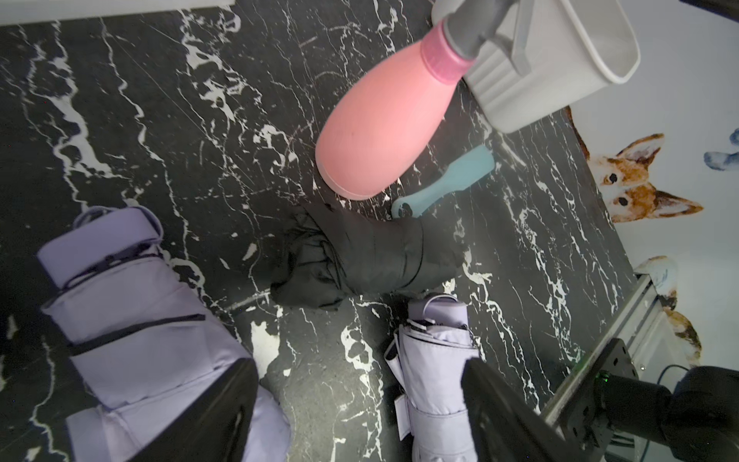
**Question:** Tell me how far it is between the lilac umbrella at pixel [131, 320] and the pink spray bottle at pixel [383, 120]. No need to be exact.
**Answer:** 183 mm.

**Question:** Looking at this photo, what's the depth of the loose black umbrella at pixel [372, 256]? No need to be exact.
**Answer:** 195 mm.

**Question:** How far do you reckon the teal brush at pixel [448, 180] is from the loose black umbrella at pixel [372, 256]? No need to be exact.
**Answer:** 164 mm.

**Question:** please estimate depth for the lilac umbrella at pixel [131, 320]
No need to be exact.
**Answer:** 139 mm.

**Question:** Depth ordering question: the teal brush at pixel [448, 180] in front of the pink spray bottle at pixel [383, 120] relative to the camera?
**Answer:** No.

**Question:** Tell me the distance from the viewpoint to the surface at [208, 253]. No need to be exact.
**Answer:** 199 mm.

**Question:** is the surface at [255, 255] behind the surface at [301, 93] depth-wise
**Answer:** No.

